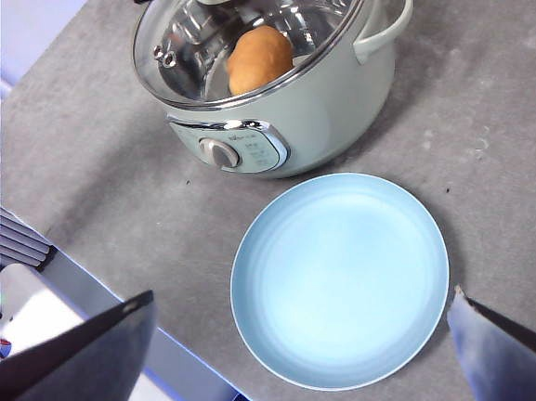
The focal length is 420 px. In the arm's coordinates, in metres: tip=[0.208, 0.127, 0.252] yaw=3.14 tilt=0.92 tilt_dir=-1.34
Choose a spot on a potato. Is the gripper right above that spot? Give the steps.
Potato: at (260, 58)
Going straight down, the gripper lands at: (391, 397)
Error right in the picture ≈ -0.081 m
Error up in the picture ≈ 0.290 m
Picture right, in the arm's axes = (cos(yaw), sin(yaw)) = (cos(3.14), sin(3.14)) = (-1.000, 0.002)
Picture up, in the arm's axes = (-sin(yaw), cos(yaw)) = (-0.002, -1.000)
Move = error right × picture right + error up × picture up = -0.081 × (-1.000, 0.002) + 0.290 × (-0.002, -1.000) = (0.080, -0.290) m
Target = tip + move = (0.208, 0.127) + (0.080, -0.290) = (0.288, -0.163) m
Length of the move = √(0.080² + (-0.290)²) = 0.301 m
Lined up (within 0.02 m)? 0.301 ≥ 0.02, so no
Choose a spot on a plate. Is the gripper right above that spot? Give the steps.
Plate: at (339, 278)
Going straight down, the gripper lands at: (391, 397)
Error right in the picture ≈ -0.036 m
Error up in the picture ≈ 0.103 m
Picture right, in the arm's axes = (cos(yaw), sin(yaw)) = (cos(3.14), sin(3.14)) = (-1.000, 0.002)
Picture up, in the arm's axes = (-sin(yaw), cos(yaw)) = (-0.002, -1.000)
Move = error right × picture right + error up × picture up = -0.036 × (-1.000, 0.002) + 0.103 × (-0.002, -1.000) = (0.036, -0.103) m
Target = tip + move = (0.208, 0.127) + (0.036, -0.103) = (0.244, 0.024) m
Length of the move = √(0.036² + (-0.103)²) = 0.109 m
Lined up (within 0.02 m)? 0.109 ≥ 0.02, so no
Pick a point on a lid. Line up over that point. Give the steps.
Lid: at (186, 46)
Going straight down, the gripper lands at: (391, 397)
Error right in the picture ≈ -0.163 m
Error up in the picture ≈ 0.326 m
Picture right, in the arm's axes = (cos(yaw), sin(yaw)) = (cos(3.14), sin(3.14)) = (-1.000, 0.002)
Picture up, in the arm's axes = (-sin(yaw), cos(yaw)) = (-0.002, -1.000)
Move = error right × picture right + error up × picture up = -0.163 × (-1.000, 0.002) + 0.326 × (-0.002, -1.000) = (0.162, -0.326) m
Target = tip + move = (0.208, 0.127) + (0.162, -0.326) = (0.370, -0.199) m
Length of the move = √(0.162² + (-0.326)²) = 0.364 m
Already lined up (within 0.02 m)? 0.364 ≥ 0.02, so no
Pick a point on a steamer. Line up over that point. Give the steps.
Steamer: at (316, 121)
Going straight down, the gripper lands at: (391, 397)
Error right in the picture ≈ -0.034 m
Error up in the picture ≈ 0.220 m
Picture right, in the arm's axes = (cos(yaw), sin(yaw)) = (cos(3.14), sin(3.14)) = (-1.000, 0.002)
Picture up, in the arm's axes = (-sin(yaw), cos(yaw)) = (-0.002, -1.000)
Move = error right × picture right + error up × picture up = -0.034 × (-1.000, 0.002) + 0.220 × (-0.002, -1.000) = (0.034, -0.220) m
Target = tip + move = (0.208, 0.127) + (0.034, -0.220) = (0.242, -0.093) m
Length of the move = √(0.034² + (-0.220)²) = 0.223 m
Already lined up (within 0.02 m)? 0.223 ≥ 0.02, so no
